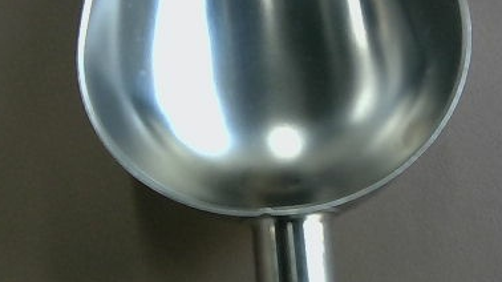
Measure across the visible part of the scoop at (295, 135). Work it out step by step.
Real size ≈ 8.5 cm
Edge pixels: (98, 135), (437, 135)
Size in pixels = 437 - 98 = 339 px
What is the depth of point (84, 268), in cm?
18.7
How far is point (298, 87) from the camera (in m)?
0.173
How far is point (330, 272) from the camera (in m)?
0.179
